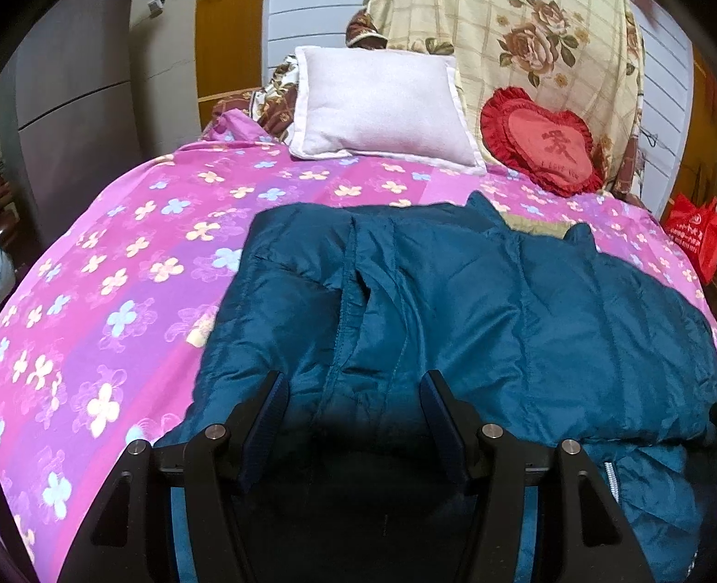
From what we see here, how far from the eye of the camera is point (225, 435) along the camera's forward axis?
0.217ft

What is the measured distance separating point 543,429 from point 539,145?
845 millimetres

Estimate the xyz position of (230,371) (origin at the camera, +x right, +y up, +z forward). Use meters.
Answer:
(-0.057, -0.035, 0.115)

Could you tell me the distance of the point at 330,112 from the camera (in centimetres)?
49.3

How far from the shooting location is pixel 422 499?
0.292 ft

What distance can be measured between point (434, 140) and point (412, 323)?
1.741ft

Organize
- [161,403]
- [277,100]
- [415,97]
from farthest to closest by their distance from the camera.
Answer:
[277,100]
[415,97]
[161,403]

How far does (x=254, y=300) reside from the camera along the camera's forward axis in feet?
0.459

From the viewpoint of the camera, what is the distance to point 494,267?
14.2 cm

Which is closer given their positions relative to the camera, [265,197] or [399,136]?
[265,197]

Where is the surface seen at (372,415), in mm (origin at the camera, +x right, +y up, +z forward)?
(6, -50, 106)

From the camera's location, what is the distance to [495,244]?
0.508ft

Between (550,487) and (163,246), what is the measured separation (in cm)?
37.1

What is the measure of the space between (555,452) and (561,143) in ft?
3.037

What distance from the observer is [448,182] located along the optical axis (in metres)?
0.446

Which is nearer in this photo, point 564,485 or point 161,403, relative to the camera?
point 564,485

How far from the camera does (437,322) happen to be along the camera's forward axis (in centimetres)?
12.7

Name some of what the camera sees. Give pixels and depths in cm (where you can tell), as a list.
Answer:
- teal quilted jacket [447,298]: 13.2 cm
- white pillow [378,109]: 49.3 cm
- red heart cushion [544,141]: 61.5 cm
- red bag [696,233]
